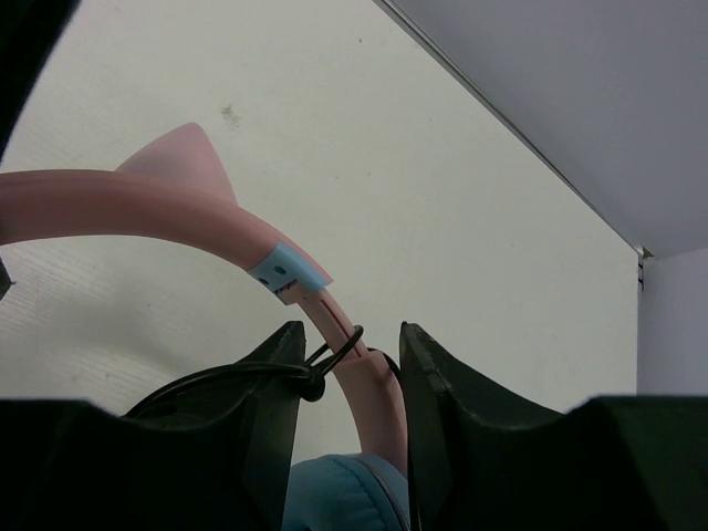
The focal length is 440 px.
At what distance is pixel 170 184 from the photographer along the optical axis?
0.433 ft

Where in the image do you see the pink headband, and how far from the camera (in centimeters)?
(101, 204), 12.2 centimeters

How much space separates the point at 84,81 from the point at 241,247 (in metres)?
0.256

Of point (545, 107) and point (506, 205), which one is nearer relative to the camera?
point (506, 205)

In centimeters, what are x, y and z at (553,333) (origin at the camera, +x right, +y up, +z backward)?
(24.5, -8.4, -52.3)

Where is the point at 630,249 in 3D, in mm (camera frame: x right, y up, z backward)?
(444, 23, -684)

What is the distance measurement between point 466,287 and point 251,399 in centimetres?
40.7

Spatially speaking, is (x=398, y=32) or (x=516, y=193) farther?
(x=516, y=193)

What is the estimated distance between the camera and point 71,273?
0.892 feet

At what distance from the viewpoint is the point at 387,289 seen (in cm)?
40.4

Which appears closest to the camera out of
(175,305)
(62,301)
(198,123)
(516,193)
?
(62,301)

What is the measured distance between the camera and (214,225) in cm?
13.6

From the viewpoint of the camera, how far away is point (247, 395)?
7.9cm

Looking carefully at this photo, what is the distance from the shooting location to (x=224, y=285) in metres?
0.322

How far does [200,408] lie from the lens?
71mm

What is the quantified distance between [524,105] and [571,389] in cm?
37.8

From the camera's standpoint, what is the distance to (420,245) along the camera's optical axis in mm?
441

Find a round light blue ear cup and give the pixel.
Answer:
(344, 491)

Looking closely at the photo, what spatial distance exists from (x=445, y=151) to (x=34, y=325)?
418 mm

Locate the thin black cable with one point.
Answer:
(261, 366)
